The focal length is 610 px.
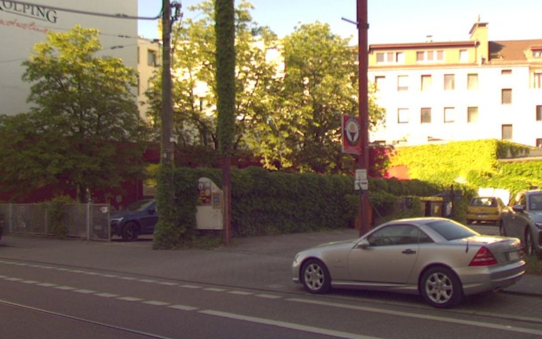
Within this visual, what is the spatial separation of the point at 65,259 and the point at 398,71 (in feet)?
147

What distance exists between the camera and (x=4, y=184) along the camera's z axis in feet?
108

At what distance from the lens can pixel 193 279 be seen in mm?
12912

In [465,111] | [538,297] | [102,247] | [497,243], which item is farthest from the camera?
[465,111]

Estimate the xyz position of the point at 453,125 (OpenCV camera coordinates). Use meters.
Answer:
(17.05, -3.97, 56.25)

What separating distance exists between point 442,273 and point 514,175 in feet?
101

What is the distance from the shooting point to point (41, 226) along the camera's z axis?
82.3 feet

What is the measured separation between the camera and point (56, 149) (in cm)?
2814

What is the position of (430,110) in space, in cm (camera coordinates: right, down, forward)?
(1491, -531, 5664)

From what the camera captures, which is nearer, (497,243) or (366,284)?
(497,243)

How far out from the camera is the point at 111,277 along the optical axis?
44.6 feet

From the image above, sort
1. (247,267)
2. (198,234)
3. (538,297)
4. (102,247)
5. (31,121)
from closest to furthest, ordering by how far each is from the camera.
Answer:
1. (538,297)
2. (247,267)
3. (198,234)
4. (102,247)
5. (31,121)

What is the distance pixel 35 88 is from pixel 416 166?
24.5 meters

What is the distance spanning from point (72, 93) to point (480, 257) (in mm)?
24993

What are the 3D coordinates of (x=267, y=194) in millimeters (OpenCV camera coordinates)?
(-111, 884, 21457)

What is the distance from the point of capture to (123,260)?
16703mm

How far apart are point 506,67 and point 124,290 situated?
2032 inches

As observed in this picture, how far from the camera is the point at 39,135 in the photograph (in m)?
34.6

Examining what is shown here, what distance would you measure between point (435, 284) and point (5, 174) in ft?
96.5

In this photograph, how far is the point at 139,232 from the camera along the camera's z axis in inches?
914

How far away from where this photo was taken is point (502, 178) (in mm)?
37611

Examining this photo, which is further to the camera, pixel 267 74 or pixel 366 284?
pixel 267 74
